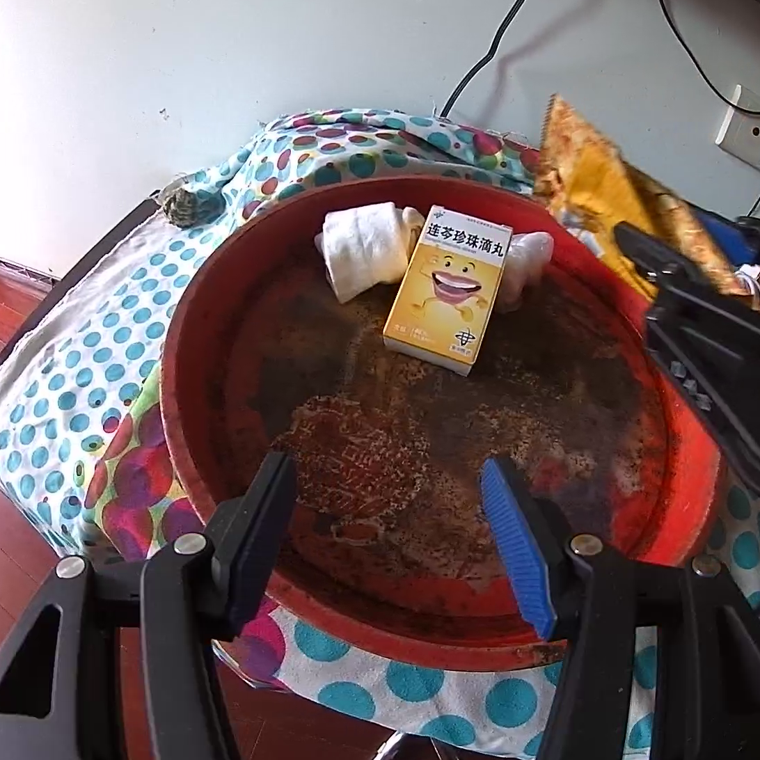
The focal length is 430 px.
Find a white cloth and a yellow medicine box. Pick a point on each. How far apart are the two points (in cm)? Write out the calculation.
White cloth: at (365, 243), depth ~ 25.3 cm
Yellow medicine box: at (438, 316), depth ~ 22.5 cm
Gap across the image ~ 6.1 cm
Depth gap = 25.3 - 22.5 = 2.8 cm
Straight-line distance = sqrt(gap across the image**2 + depth gap**2) = sqrt(6.1**2 + 2.8**2) = 6.7 cm
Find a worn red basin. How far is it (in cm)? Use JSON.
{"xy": [388, 558], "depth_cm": 17.5}
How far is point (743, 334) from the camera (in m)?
0.106
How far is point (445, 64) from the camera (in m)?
0.392
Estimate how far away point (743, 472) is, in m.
0.089
